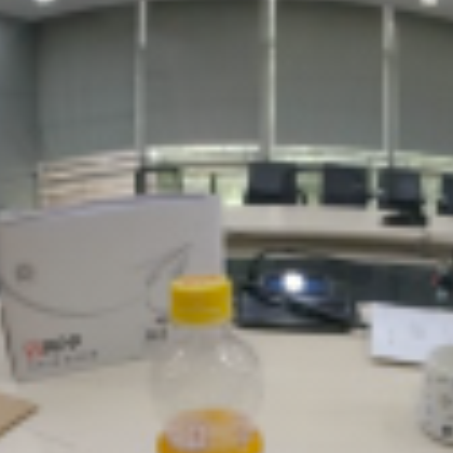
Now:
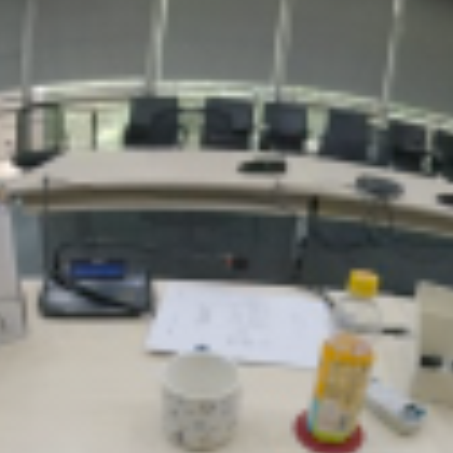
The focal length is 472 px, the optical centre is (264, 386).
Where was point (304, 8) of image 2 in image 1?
[407, 70]
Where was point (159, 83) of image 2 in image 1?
[274, 148]
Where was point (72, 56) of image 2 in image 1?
[186, 119]
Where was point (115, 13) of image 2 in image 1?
[225, 76]
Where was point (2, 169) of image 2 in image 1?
hidden
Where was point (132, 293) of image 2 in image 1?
[338, 309]
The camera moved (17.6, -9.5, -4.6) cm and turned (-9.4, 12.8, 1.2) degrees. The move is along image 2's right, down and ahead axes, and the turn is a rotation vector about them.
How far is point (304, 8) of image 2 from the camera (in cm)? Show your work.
Same point in image 1: (407, 70)
Lens distortion: too large to triangulate
Depth by eye ≈ 395.8 cm
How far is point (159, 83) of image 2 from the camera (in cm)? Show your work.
Same point in image 1: (274, 148)
Lens distortion: too large to triangulate
Depth by eye ≈ 420.1 cm
